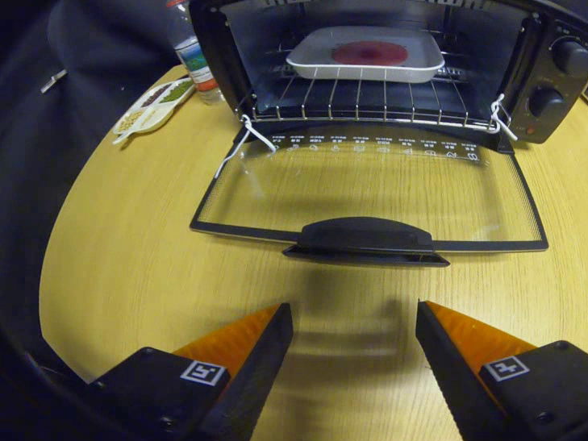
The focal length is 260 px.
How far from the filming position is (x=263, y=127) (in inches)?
10.24

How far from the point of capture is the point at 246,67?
0.716 feet

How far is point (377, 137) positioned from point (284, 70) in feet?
0.539

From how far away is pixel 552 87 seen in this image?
0.114 meters

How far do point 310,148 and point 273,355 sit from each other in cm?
22.1

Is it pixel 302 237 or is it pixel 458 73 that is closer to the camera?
pixel 302 237

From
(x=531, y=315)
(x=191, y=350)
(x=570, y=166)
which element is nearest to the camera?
(x=191, y=350)

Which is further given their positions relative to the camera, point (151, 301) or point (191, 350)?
point (151, 301)

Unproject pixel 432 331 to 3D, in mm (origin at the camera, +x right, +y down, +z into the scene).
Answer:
(65, 66, 108)

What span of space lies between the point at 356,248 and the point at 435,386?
13.9 cm

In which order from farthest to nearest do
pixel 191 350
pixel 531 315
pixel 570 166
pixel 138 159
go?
pixel 138 159 → pixel 570 166 → pixel 531 315 → pixel 191 350

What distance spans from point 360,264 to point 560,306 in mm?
188

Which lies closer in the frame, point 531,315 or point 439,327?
point 439,327

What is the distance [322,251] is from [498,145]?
210mm

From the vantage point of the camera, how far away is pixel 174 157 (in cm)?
32.3

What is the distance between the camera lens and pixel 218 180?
27.8 cm

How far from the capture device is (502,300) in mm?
150

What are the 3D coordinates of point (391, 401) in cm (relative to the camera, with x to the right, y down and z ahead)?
(6.0, 15.8, 14.3)

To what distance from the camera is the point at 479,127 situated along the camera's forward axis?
0.610 ft

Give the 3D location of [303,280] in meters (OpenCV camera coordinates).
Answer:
(0.006, 0.055, 0.206)

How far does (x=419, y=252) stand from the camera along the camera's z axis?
0.155m

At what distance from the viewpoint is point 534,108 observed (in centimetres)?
14.0

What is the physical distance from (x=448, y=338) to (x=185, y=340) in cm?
21.7
